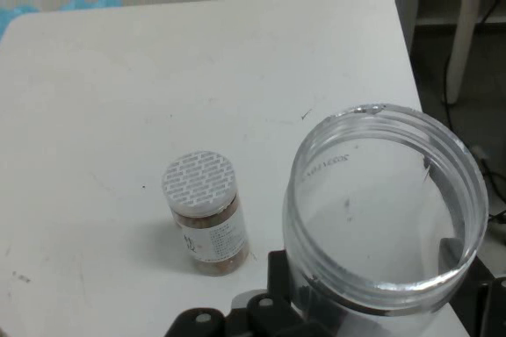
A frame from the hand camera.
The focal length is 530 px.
**Question:** Which is the far one, the white patterned lid or the jar at x=387, y=157?
**Answer:** The white patterned lid

**Question:** I'm curious how wide the white patterned lid is. Report lengths in millimetres.
**Answer:** 61 mm

